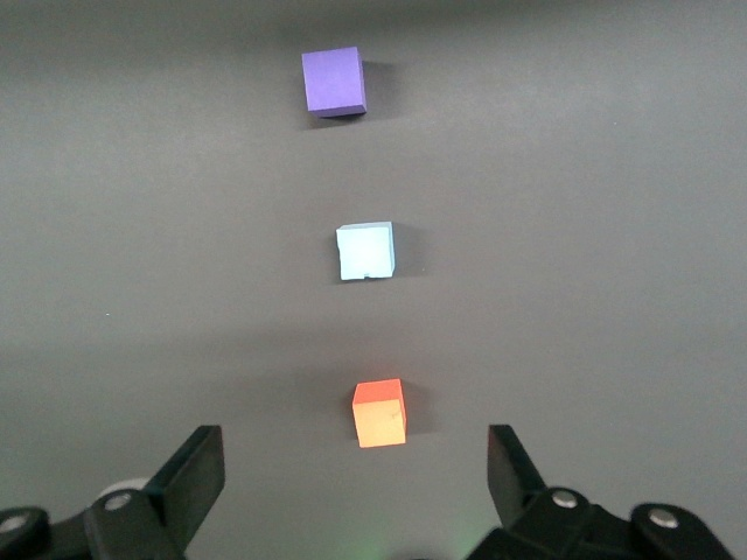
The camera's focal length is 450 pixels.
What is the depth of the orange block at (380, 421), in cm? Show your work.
Physical size ≈ 8.1 cm
Edges: (376, 382), (383, 444)
Apparent size = √((383 - 376)² + (444 - 382)²) = 62 px
Distance = focal length × physical size / apparent size = 450 × 8.1 / 62 = 58.8 cm
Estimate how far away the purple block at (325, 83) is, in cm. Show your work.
Physical size ≈ 6.1 cm
Edges: (306, 86), (362, 79)
Apparent size = √((362 - 306)² + (86 - 79)²) = 56 px
Distance = focal length × physical size / apparent size = 450 × 6.1 / 56 = 49.0 cm
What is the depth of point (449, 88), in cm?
53.5
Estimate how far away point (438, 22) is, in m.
0.520
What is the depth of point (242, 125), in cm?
55.9
